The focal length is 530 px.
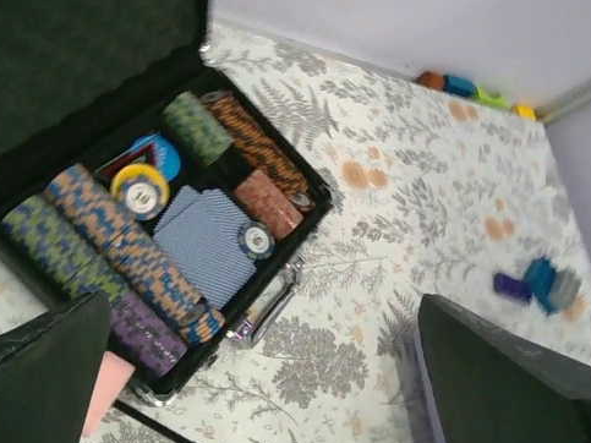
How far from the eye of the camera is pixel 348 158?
676 millimetres

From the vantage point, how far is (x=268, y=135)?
0.57 meters

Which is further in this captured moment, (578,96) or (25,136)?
(578,96)

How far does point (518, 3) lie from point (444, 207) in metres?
0.29

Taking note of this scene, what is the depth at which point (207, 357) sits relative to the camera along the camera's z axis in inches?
17.01

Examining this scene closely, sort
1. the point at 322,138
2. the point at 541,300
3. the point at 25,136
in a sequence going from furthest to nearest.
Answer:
the point at 541,300, the point at 322,138, the point at 25,136

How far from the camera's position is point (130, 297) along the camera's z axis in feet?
1.33

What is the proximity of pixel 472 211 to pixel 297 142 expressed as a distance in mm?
306

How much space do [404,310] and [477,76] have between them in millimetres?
463

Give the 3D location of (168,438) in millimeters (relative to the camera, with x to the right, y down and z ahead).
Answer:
(-106, 180, 425)

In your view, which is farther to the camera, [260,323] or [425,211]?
[425,211]

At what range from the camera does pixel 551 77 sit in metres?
0.93

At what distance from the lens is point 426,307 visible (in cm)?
14.6

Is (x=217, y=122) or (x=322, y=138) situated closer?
(x=217, y=122)

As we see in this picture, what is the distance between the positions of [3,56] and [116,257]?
0.17m

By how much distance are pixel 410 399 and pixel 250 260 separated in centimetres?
24.9

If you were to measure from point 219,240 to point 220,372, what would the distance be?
12.2cm

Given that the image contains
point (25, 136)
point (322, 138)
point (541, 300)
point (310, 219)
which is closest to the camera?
point (25, 136)

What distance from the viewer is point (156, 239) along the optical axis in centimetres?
45.4

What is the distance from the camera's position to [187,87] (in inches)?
20.68

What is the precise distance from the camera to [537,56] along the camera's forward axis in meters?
0.87

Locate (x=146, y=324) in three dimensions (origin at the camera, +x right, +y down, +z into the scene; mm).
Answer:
(-117, 81, 403)

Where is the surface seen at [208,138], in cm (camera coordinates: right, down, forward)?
(-8.5, -8.0, 51.0)
